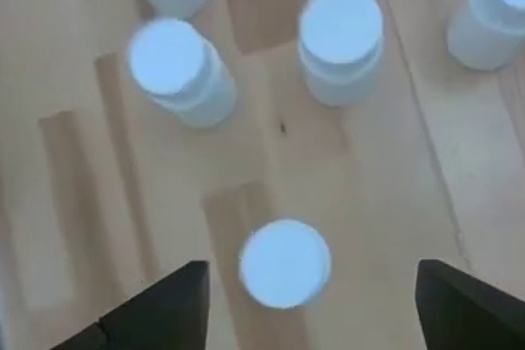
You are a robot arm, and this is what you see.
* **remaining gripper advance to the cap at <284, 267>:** 89mm
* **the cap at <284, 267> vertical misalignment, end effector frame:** down: 46mm
